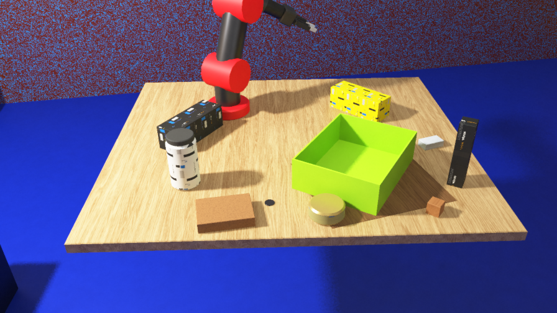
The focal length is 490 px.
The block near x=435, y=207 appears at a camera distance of 1.13 m.
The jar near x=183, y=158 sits 1.18 m from the camera.
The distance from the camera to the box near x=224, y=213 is 1.11 m.
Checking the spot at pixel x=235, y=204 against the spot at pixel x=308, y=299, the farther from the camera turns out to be the spot at pixel x=308, y=299.
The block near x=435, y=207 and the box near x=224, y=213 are 0.48 m apart.
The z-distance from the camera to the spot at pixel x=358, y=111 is 1.56 m.
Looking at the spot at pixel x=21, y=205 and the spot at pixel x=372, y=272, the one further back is the spot at pixel x=21, y=205.
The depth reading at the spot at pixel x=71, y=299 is 2.05 m.
